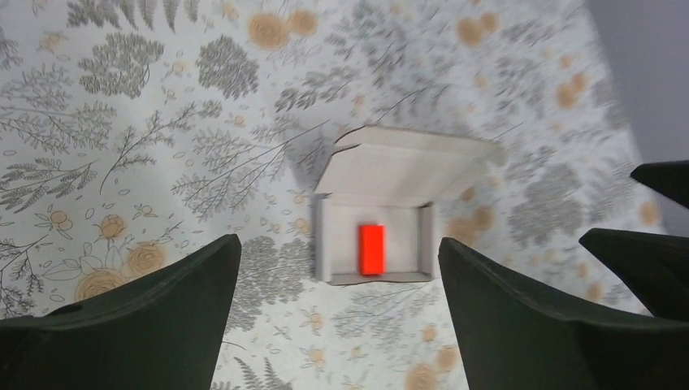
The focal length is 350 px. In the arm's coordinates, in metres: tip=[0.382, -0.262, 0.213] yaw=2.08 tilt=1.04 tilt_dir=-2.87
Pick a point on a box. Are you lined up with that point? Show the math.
Box: pixel (398, 170)
Spot straight below the gripper: (265, 242)
Error right in the image ≈ 0.106 m
Error up in the image ≈ 0.066 m
Image right, in the arm's axes = (cos(yaw), sin(yaw)) = (cos(2.08), sin(2.08)) = (-0.487, 0.873)
Image up, in the arm's axes = (-sin(yaw), cos(yaw)) = (-0.873, -0.487)
Move = error right × image right + error up × image up = 0.106 × (-0.487, 0.873) + 0.066 × (-0.873, -0.487) = (-0.109, 0.060) m
New position = tip + move = (0.382, -0.262) + (-0.109, 0.060) = (0.273, -0.202) m
Length of the move = √((-0.109)² + 0.060²) = 0.124 m
Lined up (within 0.02 m)? 0.124 ≥ 0.02, so no
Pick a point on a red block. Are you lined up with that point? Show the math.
Red block: pixel (371, 231)
Spot straight below the gripper: (265, 242)
Error right in the image ≈ 0.106 m
Error up in the image ≈ 0.011 m
Image right, in the arm's axes = (cos(yaw), sin(yaw)) = (cos(2.08), sin(2.08)) = (-0.487, 0.873)
Image up, in the arm's axes = (-sin(yaw), cos(yaw)) = (-0.873, -0.487)
Move = error right × image right + error up × image up = 0.106 × (-0.487, 0.873) + 0.011 × (-0.873, -0.487) = (-0.061, 0.087) m
New position = tip + move = (0.382, -0.262) + (-0.061, 0.087) = (0.321, -0.175) m
Length of the move = √((-0.061)² + 0.087²) = 0.106 m
Lined up (within 0.02 m)? 0.106 ≥ 0.02, so no
